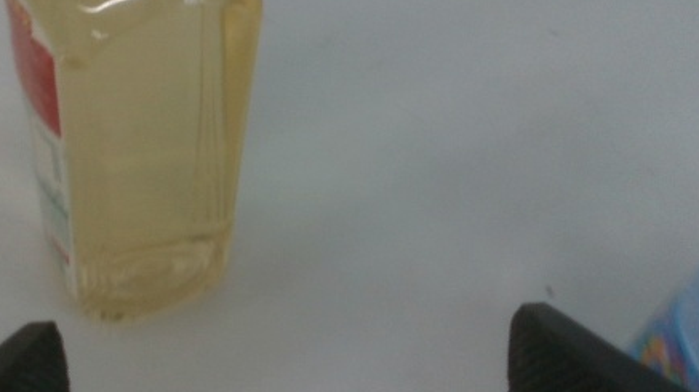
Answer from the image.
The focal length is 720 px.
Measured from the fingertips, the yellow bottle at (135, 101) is 9.7 cm away.
